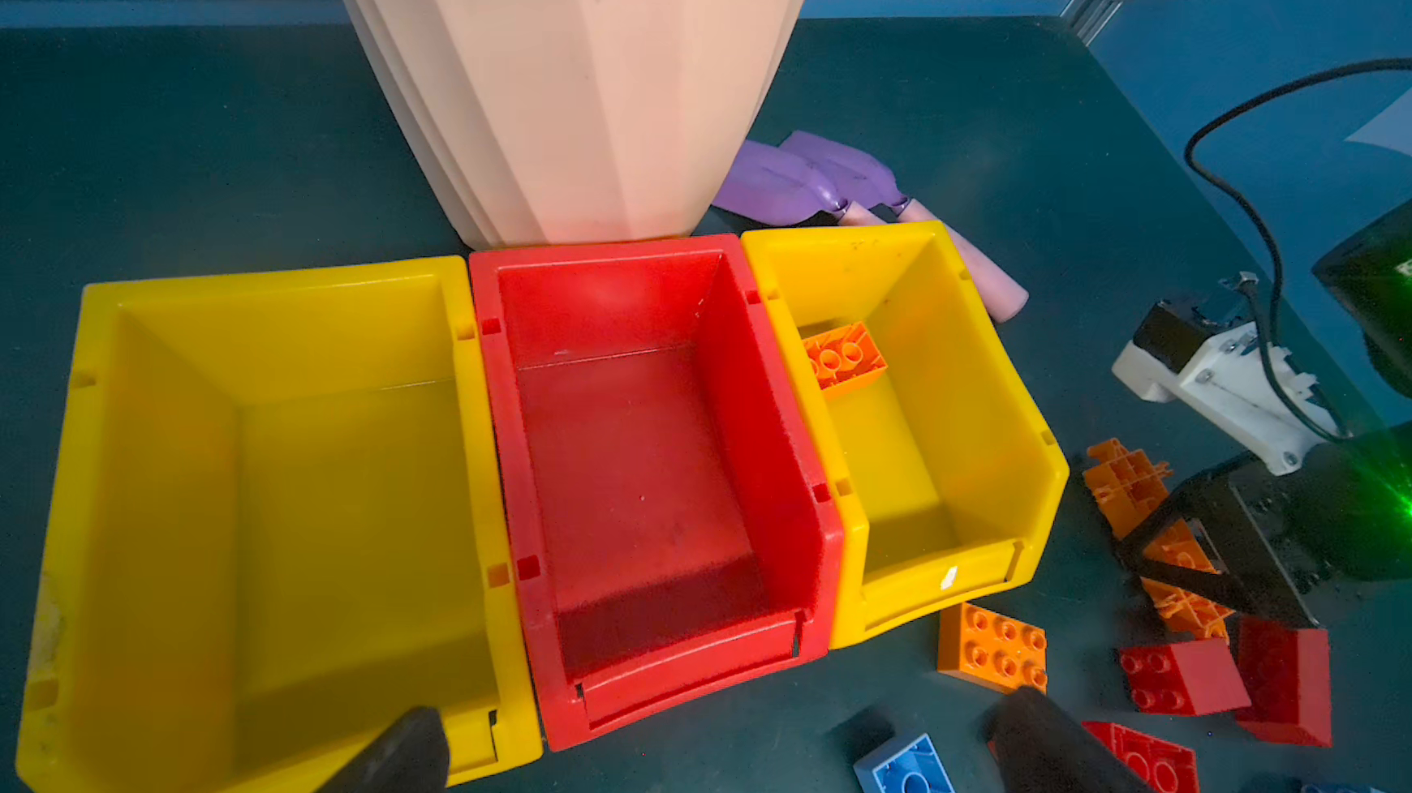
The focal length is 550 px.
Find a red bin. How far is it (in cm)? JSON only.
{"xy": [678, 684], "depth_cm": 21.6}
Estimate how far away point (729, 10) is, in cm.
17.7
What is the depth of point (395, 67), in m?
0.19
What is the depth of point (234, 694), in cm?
20.8
